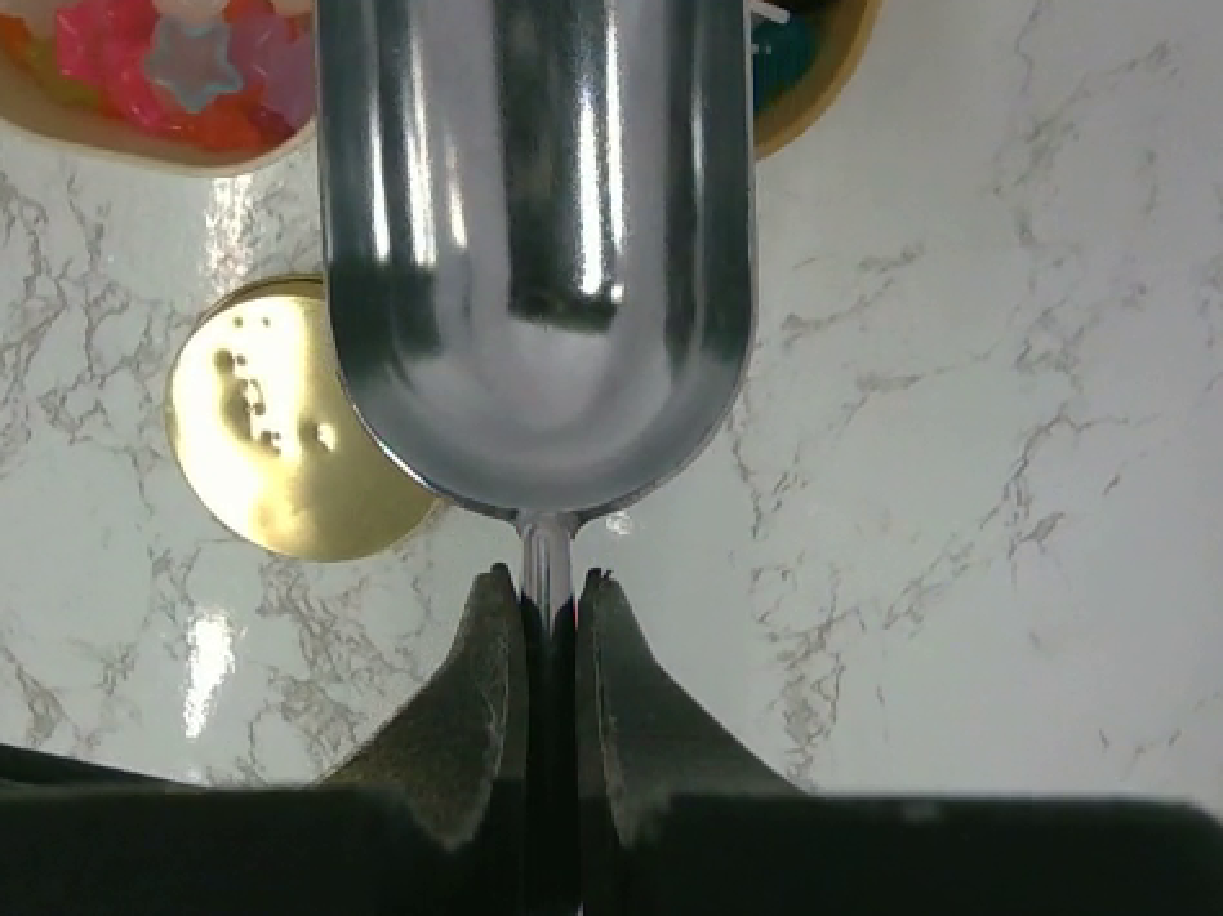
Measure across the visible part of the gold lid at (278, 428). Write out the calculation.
Actual span ≈ 8.0 cm
Edge pixels: (215, 308), (347, 559)
Span in pixels = √((347 - 215)² + (559 - 308)²) = 284 px
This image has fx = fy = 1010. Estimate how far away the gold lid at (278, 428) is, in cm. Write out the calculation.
Depth = focal length · actual span / span in pixels = 1010 · 8.0 / 284 = 28.5 cm
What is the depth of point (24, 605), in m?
0.330
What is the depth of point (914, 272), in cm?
26.2
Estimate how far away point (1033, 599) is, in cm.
30.1
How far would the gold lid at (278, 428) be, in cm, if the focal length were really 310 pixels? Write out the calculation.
Depth = focal length · actual span / span in pixels = 310 · 8.0 / 284 = 8.7 cm
